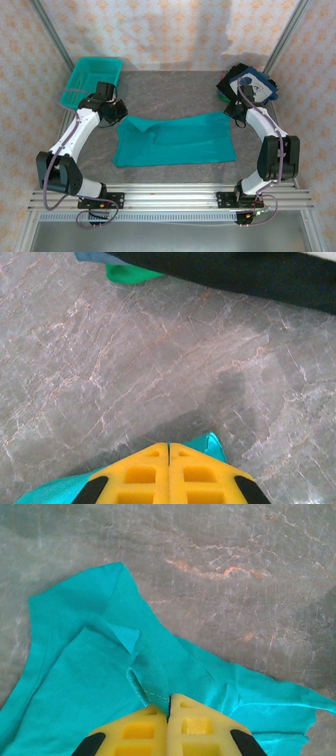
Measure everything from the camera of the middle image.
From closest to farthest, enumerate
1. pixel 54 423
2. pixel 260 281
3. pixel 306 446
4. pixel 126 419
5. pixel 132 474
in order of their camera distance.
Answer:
1. pixel 132 474
2. pixel 260 281
3. pixel 306 446
4. pixel 126 419
5. pixel 54 423

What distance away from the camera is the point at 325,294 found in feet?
0.425

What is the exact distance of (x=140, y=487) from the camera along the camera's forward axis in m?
0.060

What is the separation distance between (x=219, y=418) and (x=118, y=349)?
0.391 feet

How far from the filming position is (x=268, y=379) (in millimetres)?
172

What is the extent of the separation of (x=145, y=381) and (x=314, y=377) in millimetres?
144

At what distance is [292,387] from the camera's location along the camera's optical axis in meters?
0.167

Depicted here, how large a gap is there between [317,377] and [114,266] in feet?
0.653

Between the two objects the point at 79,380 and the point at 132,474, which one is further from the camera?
the point at 79,380

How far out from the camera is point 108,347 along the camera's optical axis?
0.698ft

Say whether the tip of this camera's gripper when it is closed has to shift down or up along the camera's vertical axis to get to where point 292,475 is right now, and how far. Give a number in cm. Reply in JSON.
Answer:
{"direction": "down", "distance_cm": 4.5}

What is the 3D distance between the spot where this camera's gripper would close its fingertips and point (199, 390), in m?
0.099

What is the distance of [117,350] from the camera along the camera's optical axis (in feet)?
0.688

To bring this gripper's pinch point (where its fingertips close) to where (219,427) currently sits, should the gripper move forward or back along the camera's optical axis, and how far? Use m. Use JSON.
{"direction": "forward", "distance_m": 0.087}

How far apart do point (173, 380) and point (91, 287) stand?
0.137m

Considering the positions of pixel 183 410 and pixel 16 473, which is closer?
pixel 183 410

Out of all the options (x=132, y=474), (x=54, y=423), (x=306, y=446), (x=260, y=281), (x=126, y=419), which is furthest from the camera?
(x=54, y=423)

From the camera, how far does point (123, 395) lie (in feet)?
0.676

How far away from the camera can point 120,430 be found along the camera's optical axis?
20.5cm

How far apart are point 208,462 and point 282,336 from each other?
142 millimetres

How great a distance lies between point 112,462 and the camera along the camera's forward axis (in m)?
0.206

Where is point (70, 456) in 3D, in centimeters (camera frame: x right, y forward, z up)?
(-10.7, 21.9, -8.7)

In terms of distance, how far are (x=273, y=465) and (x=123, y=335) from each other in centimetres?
18.1

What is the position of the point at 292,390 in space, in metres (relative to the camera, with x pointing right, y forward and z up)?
(0.100, 0.167, -0.012)

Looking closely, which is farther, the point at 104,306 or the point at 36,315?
the point at 36,315

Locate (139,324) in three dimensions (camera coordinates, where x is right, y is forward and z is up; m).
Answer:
(-0.030, 0.205, 0.051)

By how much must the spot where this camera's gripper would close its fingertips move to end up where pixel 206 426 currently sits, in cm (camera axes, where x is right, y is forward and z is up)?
(3.2, 9.0, -1.0)
